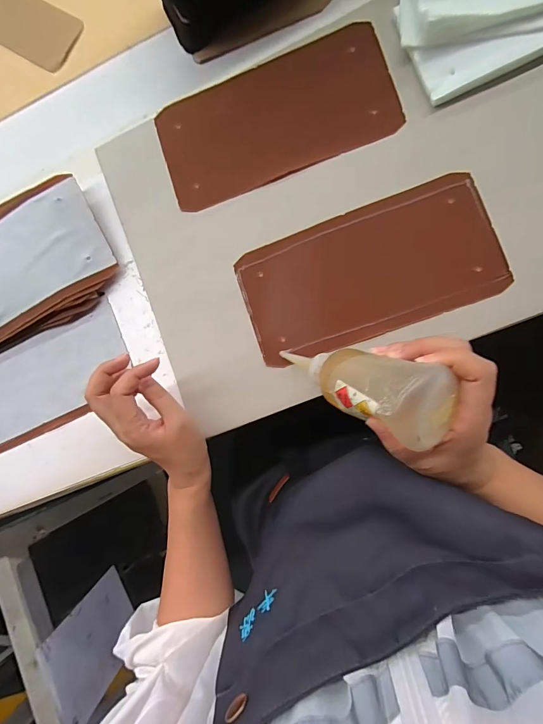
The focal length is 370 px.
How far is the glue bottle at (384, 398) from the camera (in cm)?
29.9
